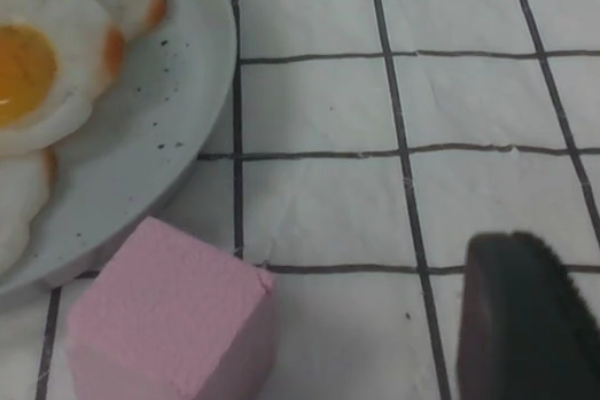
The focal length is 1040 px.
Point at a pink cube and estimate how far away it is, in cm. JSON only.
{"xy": [169, 336], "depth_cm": 21.9}
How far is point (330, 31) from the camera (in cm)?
33.5
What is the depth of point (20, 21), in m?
0.320
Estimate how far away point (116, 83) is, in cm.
32.0
